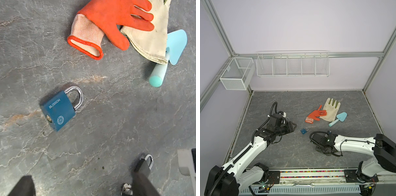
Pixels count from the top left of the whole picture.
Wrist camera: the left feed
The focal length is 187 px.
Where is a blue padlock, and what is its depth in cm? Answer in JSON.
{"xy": [61, 107], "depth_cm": 23.8}
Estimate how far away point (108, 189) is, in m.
0.296
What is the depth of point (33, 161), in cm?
22.5
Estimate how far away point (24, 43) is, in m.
0.230
